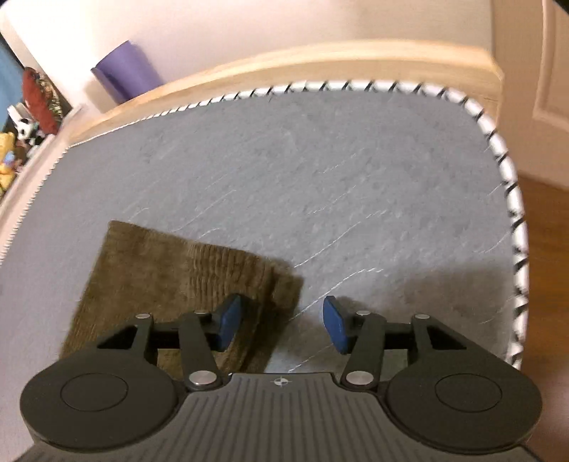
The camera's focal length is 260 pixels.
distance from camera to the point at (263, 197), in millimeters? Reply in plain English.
The range from the camera to the point at (263, 197) is 297 millimeters.
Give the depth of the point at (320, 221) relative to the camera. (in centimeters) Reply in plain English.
The point at (320, 221) sits 25.4 centimeters from the camera.
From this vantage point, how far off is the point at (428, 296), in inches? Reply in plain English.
The range from the camera to the point at (428, 296) is 7.2 inches.
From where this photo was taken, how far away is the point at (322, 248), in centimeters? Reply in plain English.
The camera sees the point at (322, 248) at a depth of 23.7 centimeters.
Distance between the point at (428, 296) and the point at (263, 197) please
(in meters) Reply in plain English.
The straight-line distance between the point at (428, 296) and the point at (263, 197) is 0.200 meters.
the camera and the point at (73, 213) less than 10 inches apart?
no
